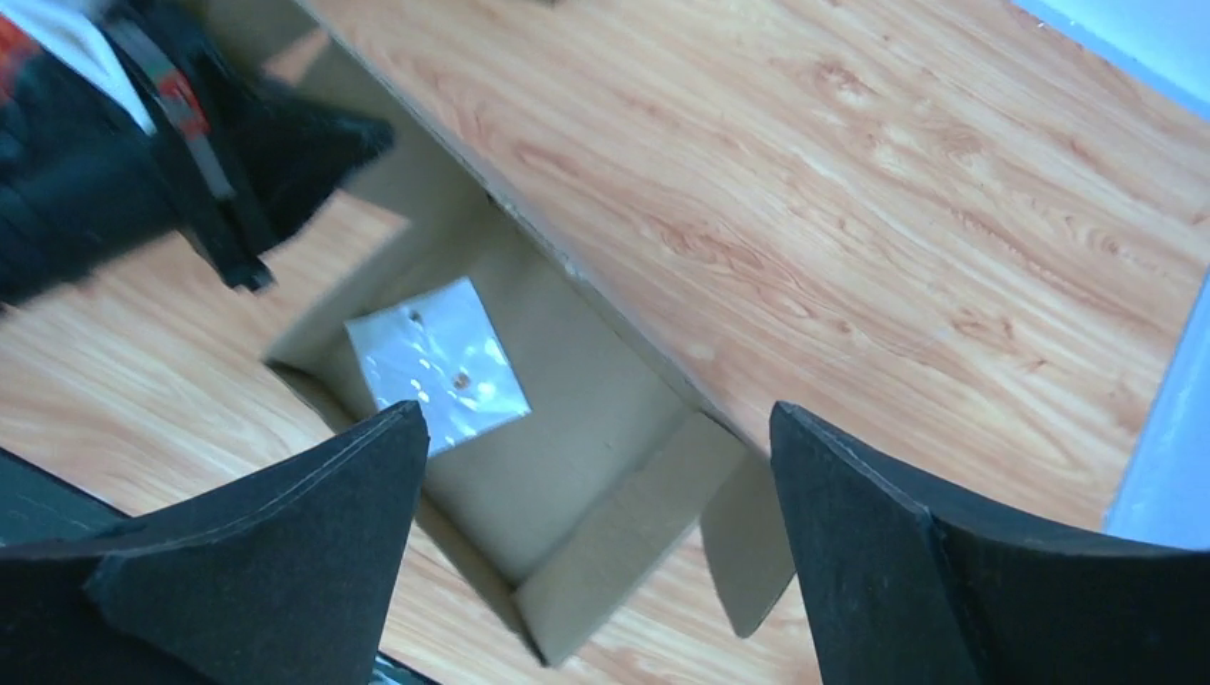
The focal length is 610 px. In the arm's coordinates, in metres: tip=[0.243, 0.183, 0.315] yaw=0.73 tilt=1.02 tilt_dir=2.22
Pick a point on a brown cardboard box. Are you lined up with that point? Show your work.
Brown cardboard box: pixel (565, 500)
Going straight down, the gripper lands at: (544, 419)
Error right in the picture ~ 0.015 m
Error up in the picture ~ -0.058 m
Picture right, in the arm's axes = (cos(yaw), sin(yaw)) = (cos(0.73), sin(0.73)) = (0.745, 0.667)
Picture up, in the arm's axes = (-sin(yaw), cos(yaw)) = (-0.667, 0.745)
Move = error right * picture right + error up * picture up = 0.015 * (0.745, 0.667) + (-0.058) * (-0.667, 0.745) = (0.050, -0.033) m
Goal = tip + move = (0.243, 0.183) + (0.050, -0.033) = (0.293, 0.150) m
Length of the move = sqrt(0.050**2 + (-0.033)**2) = 0.060 m
Lined up (within 0.02 m)? 0.060 >= 0.02, so no
